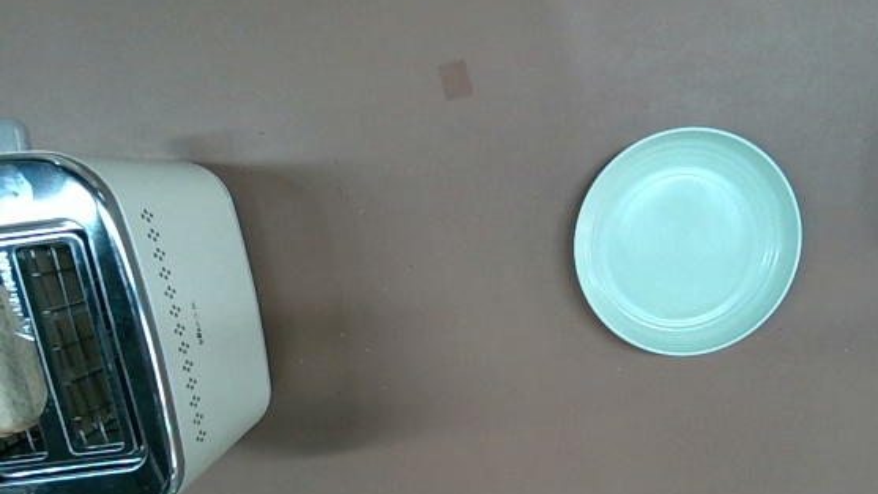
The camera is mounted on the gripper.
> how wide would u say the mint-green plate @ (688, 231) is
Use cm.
roughly 20.0 centimeters
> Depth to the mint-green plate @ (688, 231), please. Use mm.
roughly 547 millimeters
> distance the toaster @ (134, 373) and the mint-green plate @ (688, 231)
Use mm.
roughly 445 millimeters
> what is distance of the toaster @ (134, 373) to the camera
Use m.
roughly 0.394 meters
